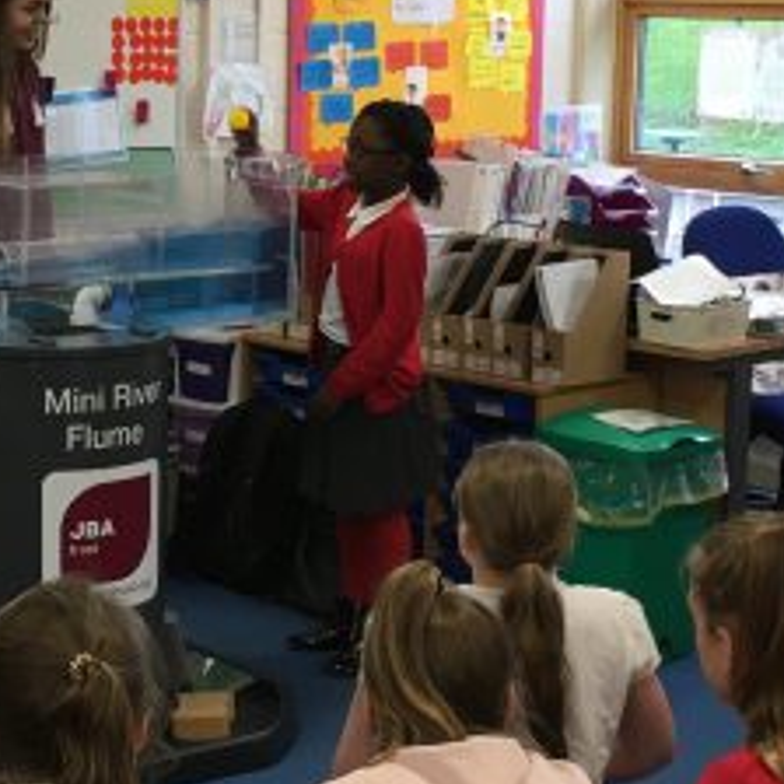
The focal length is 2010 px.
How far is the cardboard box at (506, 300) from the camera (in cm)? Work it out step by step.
Edges: (507, 241), (494, 373)
Physical span: about 33.2 cm
Span in pixels = sqrt((507 - 494)^2 + (373 - 241)^2) = 133 px
Depth = focal length * physical span / span in pixels = 2010 * 33.2 / 133 = 501.7 cm
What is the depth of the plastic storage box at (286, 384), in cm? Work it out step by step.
Edges: (252, 360), (316, 389)
Physical span: about 19.0 cm
Span in pixels = sqrt((316 - 252)^2 + (389 - 360)^2) = 70 px
Depth = focal length * physical span / span in pixels = 2010 * 19.0 / 70 = 545.6 cm
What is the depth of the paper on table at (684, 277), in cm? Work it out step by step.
Edges: (637, 281), (743, 292)
Physical span: about 26.7 cm
Span in pixels = sqrt((743 - 637)^2 + (292 - 281)^2) = 107 px
Depth = focal length * physical span / span in pixels = 2010 * 26.7 / 107 = 501.6 cm
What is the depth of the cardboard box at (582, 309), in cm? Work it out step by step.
Edges: (580, 248), (580, 385)
Physical span: about 33.6 cm
Span in pixels = 385 - 248 = 137 px
Depth = focal length * physical span / span in pixels = 2010 * 33.6 / 137 = 493.0 cm
